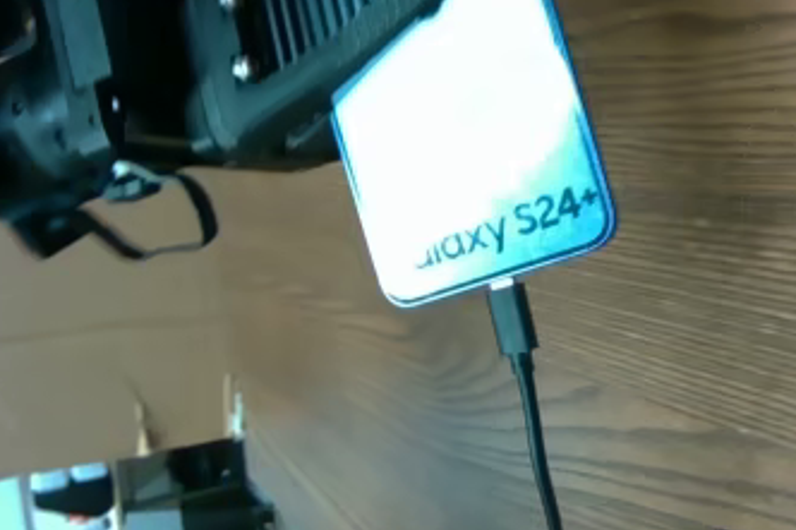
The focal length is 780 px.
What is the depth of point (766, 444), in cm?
28.7
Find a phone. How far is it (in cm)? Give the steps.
Location: (483, 202)
Edge pixels: (335, 101), (561, 35)
Span in pixels = sqrt((561 - 335)^2 + (101 - 35)^2) = 235 px
Real span: about 7.1 cm
Distance = focal length * real span / span in pixels = 780 * 7.1 / 235 = 23.6 cm
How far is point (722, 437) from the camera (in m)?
0.304
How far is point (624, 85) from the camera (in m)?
0.321
